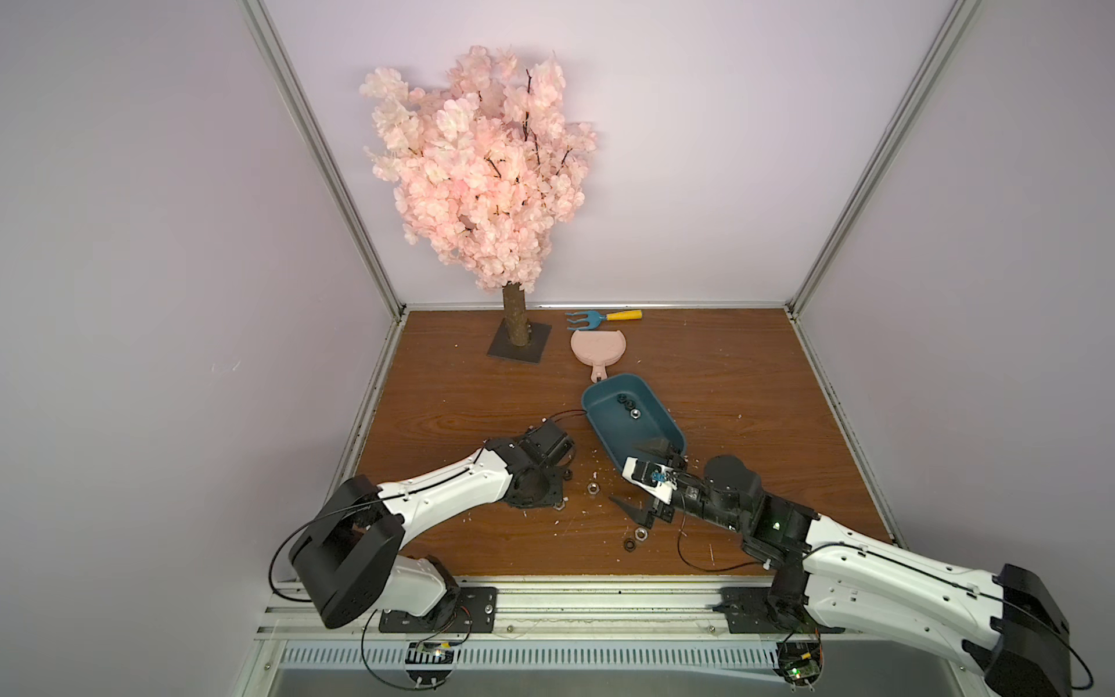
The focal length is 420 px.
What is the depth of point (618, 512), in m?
0.86
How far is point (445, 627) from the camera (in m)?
0.73
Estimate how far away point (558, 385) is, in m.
1.07
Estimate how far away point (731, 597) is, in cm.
75.8
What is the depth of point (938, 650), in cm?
49.7
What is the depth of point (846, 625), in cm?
59.3
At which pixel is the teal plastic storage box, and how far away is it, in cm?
(619, 409), 101.3 cm
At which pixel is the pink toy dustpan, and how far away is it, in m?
(600, 349), 1.128 m
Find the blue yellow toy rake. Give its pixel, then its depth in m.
(593, 319), 1.204 m
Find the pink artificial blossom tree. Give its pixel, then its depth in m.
(482, 157), 0.655 m
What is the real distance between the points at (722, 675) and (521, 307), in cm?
82.1
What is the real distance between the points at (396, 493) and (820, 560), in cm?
51.4
